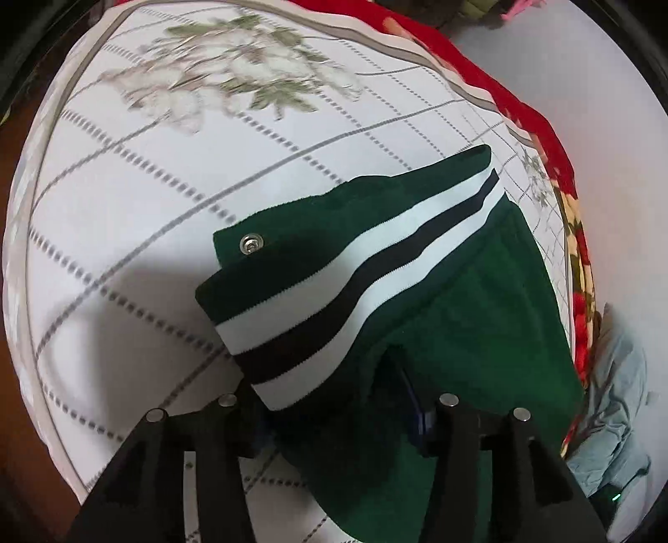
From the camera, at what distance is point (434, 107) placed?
210 millimetres

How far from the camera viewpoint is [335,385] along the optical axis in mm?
93

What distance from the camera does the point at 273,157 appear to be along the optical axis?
0.125m

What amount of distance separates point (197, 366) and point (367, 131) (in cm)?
18.1

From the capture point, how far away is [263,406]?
3.21 inches

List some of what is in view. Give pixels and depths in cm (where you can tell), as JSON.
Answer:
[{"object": "metal snap", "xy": [251, 243]}, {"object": "dark green garment", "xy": [480, 334]}, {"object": "red floral blanket", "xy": [543, 138]}, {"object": "white quilted bedcover", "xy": [167, 188], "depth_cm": 10.3}]

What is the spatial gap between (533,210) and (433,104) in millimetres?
270

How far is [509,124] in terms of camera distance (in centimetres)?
34.1

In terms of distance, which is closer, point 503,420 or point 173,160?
point 503,420

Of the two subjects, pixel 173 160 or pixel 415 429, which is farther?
pixel 173 160

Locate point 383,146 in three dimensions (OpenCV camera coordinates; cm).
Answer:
(3.4, -9.8, 16.5)

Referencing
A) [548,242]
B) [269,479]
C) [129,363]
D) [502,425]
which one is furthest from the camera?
[548,242]

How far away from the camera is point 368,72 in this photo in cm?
16.7

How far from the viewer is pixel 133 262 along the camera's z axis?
0.313 feet

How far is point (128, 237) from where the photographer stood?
0.093 m

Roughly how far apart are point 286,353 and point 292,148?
110mm

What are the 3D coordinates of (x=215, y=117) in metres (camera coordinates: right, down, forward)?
(-0.070, -0.095, 0.113)
